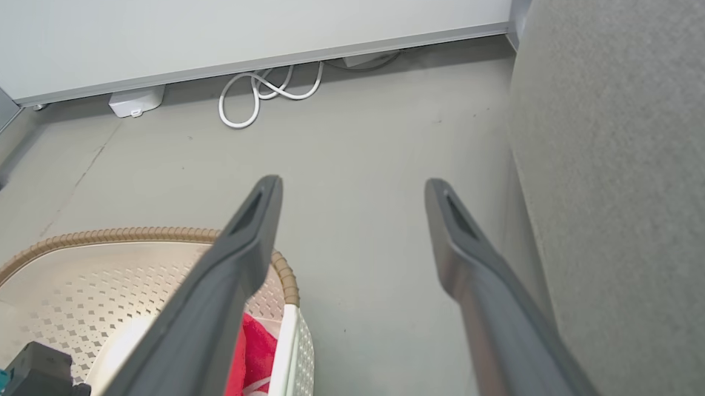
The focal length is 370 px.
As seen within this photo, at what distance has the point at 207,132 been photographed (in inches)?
25.00

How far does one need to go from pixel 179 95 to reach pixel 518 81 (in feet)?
2.132

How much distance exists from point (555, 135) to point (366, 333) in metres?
0.273

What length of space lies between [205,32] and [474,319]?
62.5 cm

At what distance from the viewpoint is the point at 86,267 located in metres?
0.349

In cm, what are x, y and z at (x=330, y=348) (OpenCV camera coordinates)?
(-2.3, 15.9, 39.3)

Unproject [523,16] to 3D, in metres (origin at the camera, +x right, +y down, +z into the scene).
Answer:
(0.261, -0.277, 0.524)

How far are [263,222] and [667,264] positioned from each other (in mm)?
148

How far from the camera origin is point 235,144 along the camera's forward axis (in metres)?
0.602

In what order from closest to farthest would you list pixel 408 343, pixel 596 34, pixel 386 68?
1. pixel 596 34
2. pixel 408 343
3. pixel 386 68

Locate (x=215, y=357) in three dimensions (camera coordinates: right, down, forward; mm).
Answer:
(-24, 28, 65)

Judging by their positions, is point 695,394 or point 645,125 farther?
point 645,125

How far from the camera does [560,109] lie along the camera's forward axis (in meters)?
0.224

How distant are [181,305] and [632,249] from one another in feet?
0.576

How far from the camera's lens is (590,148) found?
188 millimetres

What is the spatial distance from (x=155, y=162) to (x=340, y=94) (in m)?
0.338

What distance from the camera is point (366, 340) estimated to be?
15.38 inches

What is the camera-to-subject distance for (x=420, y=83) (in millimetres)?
616

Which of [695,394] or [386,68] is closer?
[695,394]

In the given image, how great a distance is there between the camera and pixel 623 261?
0.527 feet

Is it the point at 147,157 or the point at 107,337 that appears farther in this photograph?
the point at 147,157

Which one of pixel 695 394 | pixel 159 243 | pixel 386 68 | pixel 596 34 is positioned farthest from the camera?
pixel 386 68

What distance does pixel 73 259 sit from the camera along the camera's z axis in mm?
340
